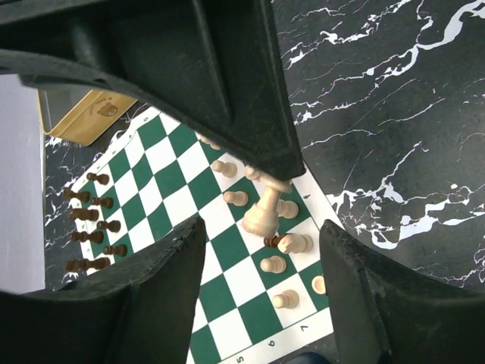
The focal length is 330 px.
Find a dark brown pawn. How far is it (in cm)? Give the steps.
Position in the image: (106, 225)
Edge pixels: (96, 226), (120, 226)
Apparent size = 120 − 96 = 24 px
Actual size ≈ 2.8 cm
Distance from the camera = focal length × actual size ÷ apparent size = 330 × 2.8 ÷ 24 = 38.5 cm
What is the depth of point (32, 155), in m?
0.566
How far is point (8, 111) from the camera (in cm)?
55.9
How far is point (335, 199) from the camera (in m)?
0.290
